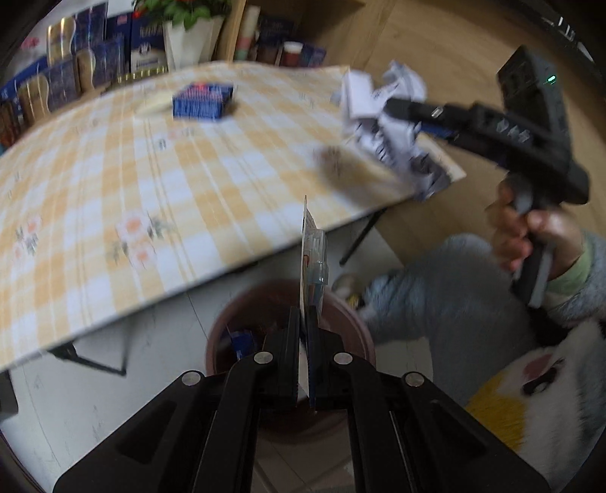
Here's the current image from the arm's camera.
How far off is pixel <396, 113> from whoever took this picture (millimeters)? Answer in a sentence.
Relative to the camera, pixel <396, 113> sits at a depth of 141 mm.
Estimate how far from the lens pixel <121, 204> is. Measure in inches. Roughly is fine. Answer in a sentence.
From the viewpoint of this photo, pixel <121, 204> is 8 in away.
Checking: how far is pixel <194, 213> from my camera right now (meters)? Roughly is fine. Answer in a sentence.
From the viewpoint of this photo, pixel <194, 213> is 0.21 m away.
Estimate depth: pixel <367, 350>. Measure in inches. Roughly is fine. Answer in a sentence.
Seen from the camera, pixel <367, 350> lies at a depth of 14 in.
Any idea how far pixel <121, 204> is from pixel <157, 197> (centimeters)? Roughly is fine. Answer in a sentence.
A string stretched from pixel <121, 204> to pixel <157, 197> would measure 4 cm.
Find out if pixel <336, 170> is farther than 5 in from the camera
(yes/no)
Yes
